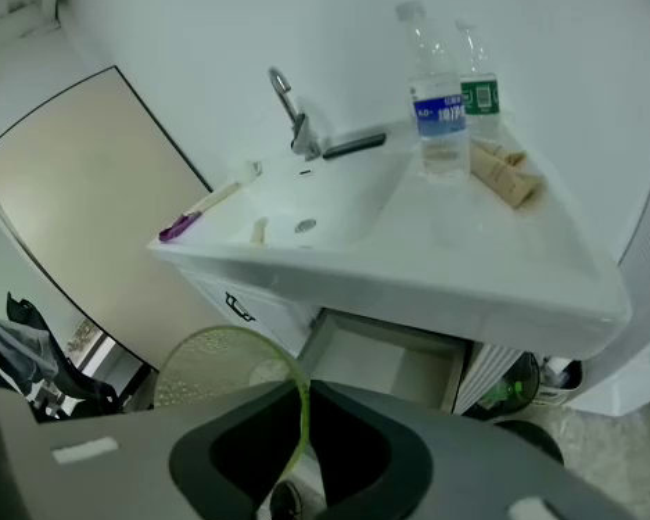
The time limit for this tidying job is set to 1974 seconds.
**Question:** Depth of point [424, 400] from the viewer? I need it in cm. Answer in a sentence.
**Answer:** The camera is 26.7 cm from point [424, 400].

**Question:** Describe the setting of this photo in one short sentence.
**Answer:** It is a bathroom-style washing area with a white basin above a cabinet.

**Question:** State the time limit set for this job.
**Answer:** 1974 seconds

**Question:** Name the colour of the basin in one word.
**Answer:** White

**Question:** Does point [501, 183] lie farther from the camera than the tap at pixel [290, 110]? Yes or no?
**Answer:** no

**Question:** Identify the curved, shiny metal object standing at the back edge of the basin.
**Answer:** A tap

